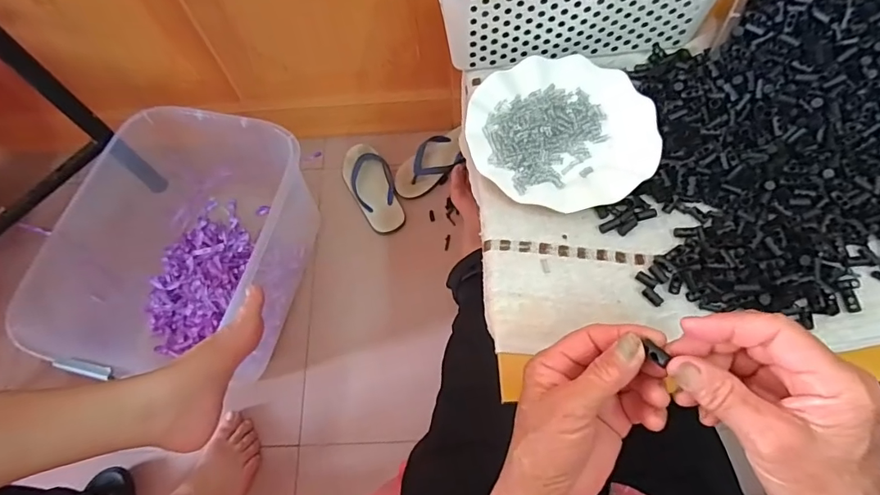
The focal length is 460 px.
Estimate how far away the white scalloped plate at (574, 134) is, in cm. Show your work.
Edges: (464, 135), (661, 136)
True size ≈ 20.0 cm
Size in pixels = sqrt((661 - 464)^2 + (136 - 135)^2) = 197 px
Depth = focal length * true size / size in pixels = 460 * 20.0 / 197 = 46.7 cm
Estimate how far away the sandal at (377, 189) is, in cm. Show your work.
Edges: (351, 146), (397, 229)
True size ≈ 21.4 cm
Size in pixels = sqrt((397 - 351)^2 + (229 - 146)^2) = 95 px
Depth = focal length * true size / size in pixels = 460 * 21.4 / 95 = 103.6 cm
